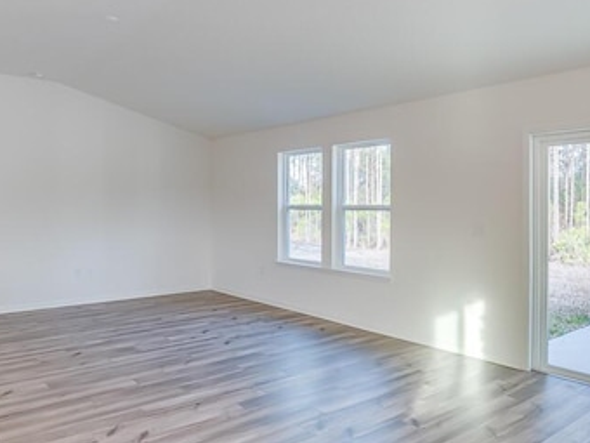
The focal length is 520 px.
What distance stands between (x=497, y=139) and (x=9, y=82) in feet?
19.4

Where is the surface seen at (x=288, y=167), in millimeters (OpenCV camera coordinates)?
(-84, -742, 7150)

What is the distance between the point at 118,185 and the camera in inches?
299

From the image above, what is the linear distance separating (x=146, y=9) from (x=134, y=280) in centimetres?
458

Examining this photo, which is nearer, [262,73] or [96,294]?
[262,73]

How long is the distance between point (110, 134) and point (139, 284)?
2227 mm

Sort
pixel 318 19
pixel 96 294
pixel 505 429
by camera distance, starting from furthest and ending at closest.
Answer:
pixel 96 294, pixel 318 19, pixel 505 429

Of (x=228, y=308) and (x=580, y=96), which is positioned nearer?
(x=580, y=96)

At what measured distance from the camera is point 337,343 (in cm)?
529

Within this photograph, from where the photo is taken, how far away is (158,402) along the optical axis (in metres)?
3.72

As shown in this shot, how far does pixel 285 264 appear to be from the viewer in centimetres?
701

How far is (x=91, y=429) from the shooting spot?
10.7 ft

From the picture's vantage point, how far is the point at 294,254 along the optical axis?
712cm

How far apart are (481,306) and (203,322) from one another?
316cm

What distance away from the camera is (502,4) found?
3.26m

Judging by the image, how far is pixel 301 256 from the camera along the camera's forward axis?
6.99 metres

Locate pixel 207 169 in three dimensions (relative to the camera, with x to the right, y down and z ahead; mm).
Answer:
(-1421, -849, 8465)

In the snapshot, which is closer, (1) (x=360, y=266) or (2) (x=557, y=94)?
(2) (x=557, y=94)

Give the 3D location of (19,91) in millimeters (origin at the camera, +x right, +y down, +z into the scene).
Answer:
(-3550, -1683, 6739)

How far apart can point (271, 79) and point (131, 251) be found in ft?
12.4

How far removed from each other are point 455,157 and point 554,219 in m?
1.06

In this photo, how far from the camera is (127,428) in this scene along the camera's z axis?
10.8 feet

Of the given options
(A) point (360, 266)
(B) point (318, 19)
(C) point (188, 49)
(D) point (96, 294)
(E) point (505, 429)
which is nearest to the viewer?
(E) point (505, 429)
